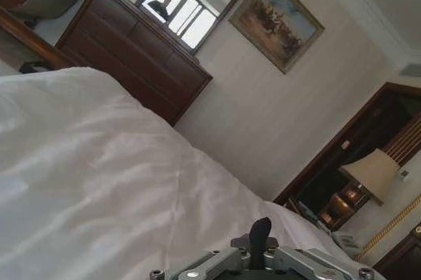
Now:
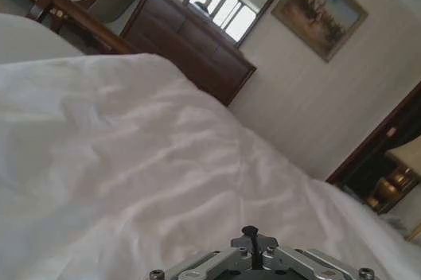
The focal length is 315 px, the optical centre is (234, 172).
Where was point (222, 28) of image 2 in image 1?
[179, 32]
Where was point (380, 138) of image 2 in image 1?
[334, 151]
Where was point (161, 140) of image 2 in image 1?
[66, 195]
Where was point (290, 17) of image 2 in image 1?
[248, 27]
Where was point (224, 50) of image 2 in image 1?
[178, 57]
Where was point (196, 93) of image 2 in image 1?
[135, 113]
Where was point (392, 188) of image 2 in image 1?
[345, 204]
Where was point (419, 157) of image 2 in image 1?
[371, 174]
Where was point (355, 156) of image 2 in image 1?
[310, 167]
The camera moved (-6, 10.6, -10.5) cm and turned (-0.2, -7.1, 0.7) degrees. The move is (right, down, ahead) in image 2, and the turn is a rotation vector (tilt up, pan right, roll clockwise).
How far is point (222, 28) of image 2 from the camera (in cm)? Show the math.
In image 1: (179, 32)
Lens distortion: small
Corrected for the turn = (179, 32) rotated by (0.2, 7.1, -0.7) degrees = (217, 33)
Shift in x = 217 − 222 = -5 px, too small to triangulate
Estimated depth ≈ 313.9 cm
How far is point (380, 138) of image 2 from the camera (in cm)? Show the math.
In image 1: (334, 151)
Lens distortion: small
Corrected for the turn = (334, 151) rotated by (0.2, 7.1, -0.7) degrees = (379, 147)
Shift in y = 147 − 138 = 9 px, too small to triangulate
Estimated depth ≈ 351.9 cm
